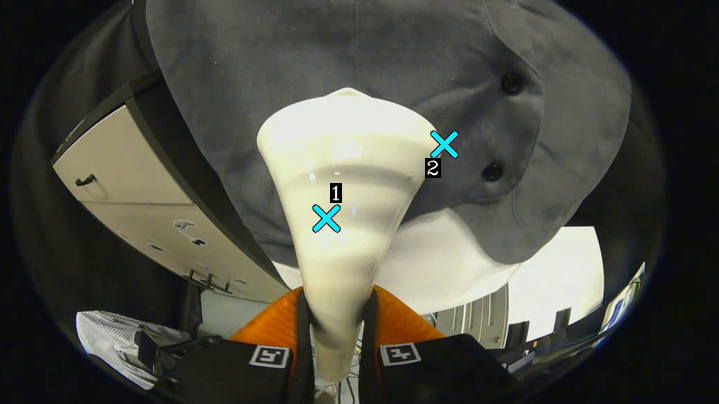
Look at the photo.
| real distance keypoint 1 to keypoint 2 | 0.10 m |
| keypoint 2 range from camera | 0.14 m |
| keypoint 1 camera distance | 0.11 m |
